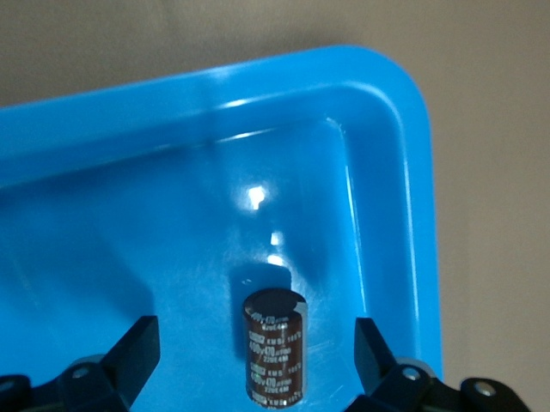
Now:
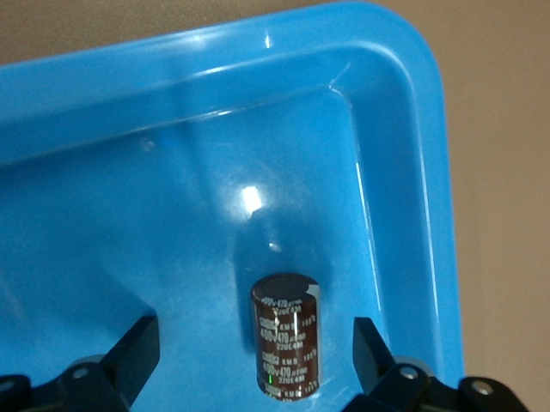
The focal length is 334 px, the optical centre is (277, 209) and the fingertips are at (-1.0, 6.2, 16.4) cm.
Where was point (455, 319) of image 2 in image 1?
[434, 321]
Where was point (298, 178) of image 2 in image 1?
[297, 195]
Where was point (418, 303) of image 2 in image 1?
[400, 307]
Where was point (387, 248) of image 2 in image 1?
[373, 259]
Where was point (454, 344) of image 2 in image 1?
[432, 344]
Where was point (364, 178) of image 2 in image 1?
[354, 196]
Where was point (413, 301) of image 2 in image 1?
[395, 305]
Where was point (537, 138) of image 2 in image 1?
[527, 159]
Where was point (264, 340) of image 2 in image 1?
[252, 351]
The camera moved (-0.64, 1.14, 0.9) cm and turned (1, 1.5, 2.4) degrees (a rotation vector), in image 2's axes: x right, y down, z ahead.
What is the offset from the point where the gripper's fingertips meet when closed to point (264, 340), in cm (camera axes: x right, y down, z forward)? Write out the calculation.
Match in image 1: (252, 351)
Lens distortion: small
Without the rotation = (252, 351) rotated by (-1, -1.5, -2.4) degrees = (249, 359)
Disparity in y = 359 − 340 = 19 px
Pixels from centre = 359 − 209 = 150 px
Depth = (focal length × move down − pixels from centre × move ahead) ÷ disparity = (334 × 1.14 − 150 × 0.9) ÷ 19 = (380.76 − 135) ÷ 19 = 245.76 ÷ 19 = 12.9 cm
Right of the camera = (x − centre x) × depth ÷ focal length = (264 − 277) × 12.9 ÷ 334 = -0.5 cm
Down from the camera = (y − centre y) × depth ÷ focal length = (340 − 209) × 12.9 ÷ 334 = 5.1 cm
From the fingertips = (right, down, depth) − fingertips = (-0.5, 5.1, 12.9) − (-1.0, 6.2, 16.4) = (0.5, -1.1, -3.5) cm
Would the fingertips close on that exact spot? maybe
